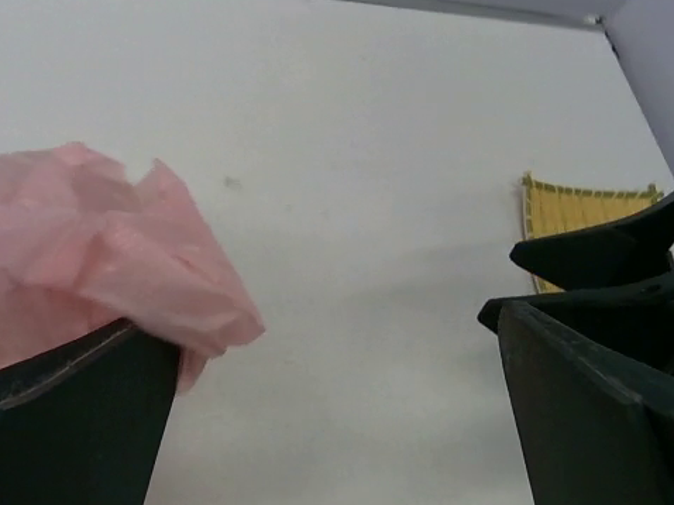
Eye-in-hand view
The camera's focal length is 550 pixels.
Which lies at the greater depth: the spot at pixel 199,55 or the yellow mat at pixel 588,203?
The yellow mat at pixel 588,203.

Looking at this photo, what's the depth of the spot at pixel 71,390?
98 millimetres.

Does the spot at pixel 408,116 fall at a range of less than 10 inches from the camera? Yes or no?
No.

